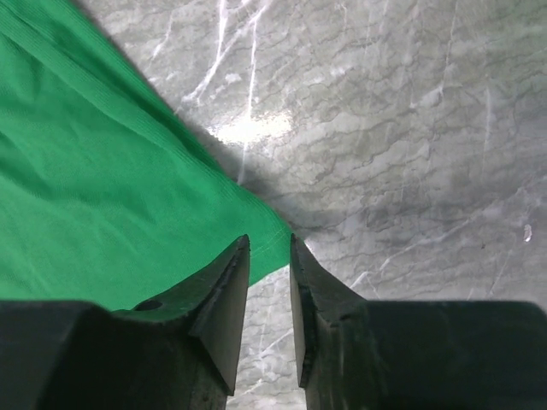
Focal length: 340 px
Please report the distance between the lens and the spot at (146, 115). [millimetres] Somewhere near 190mm.
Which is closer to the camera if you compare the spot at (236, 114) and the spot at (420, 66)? Going with the spot at (420, 66).
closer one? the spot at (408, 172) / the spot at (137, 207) I'd say the spot at (408, 172).
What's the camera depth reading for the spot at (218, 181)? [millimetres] I'd say 188mm.
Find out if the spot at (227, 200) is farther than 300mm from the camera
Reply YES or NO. NO
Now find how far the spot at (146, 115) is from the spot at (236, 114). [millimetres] Roughly 51mm in a straight line.
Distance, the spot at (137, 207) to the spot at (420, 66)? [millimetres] My estimate is 180mm.
